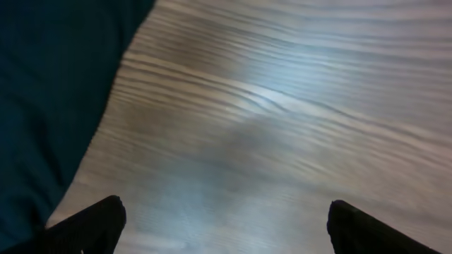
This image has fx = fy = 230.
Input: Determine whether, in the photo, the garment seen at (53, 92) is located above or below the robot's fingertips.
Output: above
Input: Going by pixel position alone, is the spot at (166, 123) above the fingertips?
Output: yes
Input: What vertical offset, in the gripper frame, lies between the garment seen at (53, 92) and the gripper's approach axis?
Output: 2 cm up
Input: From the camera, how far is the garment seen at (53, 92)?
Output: 18 cm
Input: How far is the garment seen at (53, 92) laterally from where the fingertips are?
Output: 14 cm to the left
